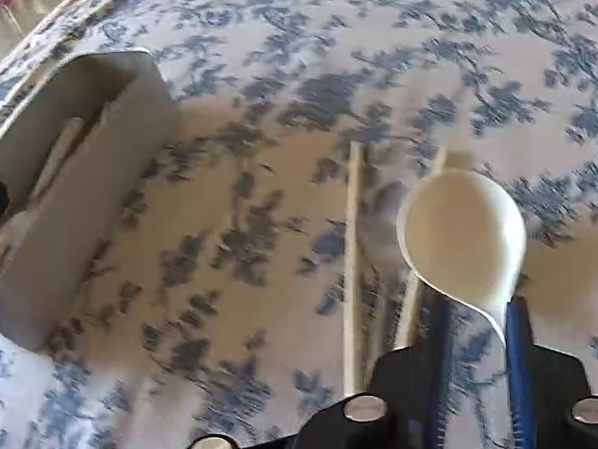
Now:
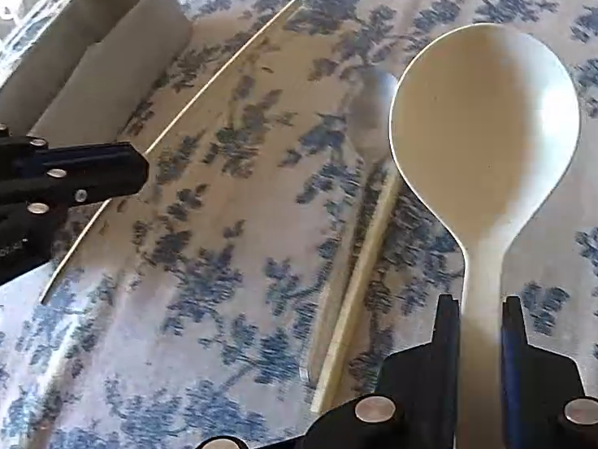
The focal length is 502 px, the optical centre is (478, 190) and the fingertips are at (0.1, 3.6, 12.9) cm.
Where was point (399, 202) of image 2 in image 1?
[422, 315]
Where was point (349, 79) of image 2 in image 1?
[354, 183]
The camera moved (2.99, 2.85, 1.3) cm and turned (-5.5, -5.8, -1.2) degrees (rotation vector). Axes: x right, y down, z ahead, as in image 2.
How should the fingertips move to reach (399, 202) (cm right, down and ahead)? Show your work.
Match in image 1: (422, 315)
Lens distortion: small
Without the rotation = (422, 315) rotated by (5.5, 5.8, 1.2) degrees = (472, 264)
Shift in x = 472 - 399 = 73 px
Pixels from centre = 472 - 478 = -6 px
Depth = (focal length × move right - pixels from centre × move ahead) / shift = (502 × 2.99 - (-6) × 1.3) / 73 = (1500.98 - (-7.8)) / 73 = 1508.78 / 73 = 20.7 cm
Right of the camera = (x - centre x) × depth / focal length = (399 - 478) × 20.7 / 502 = -3.3 cm
Down from the camera = (y - centre y) × depth / focal length = (202 - 190) × 20.7 / 502 = 0.5 cm
From the fingertips = (right, down, depth) - fingertips = (-3.3, 0.5, 20.7) - (0.1, 3.6, 12.9) = (-3.4, -3.1, 7.8) cm
If I closed now, would that point be between the fingertips? no
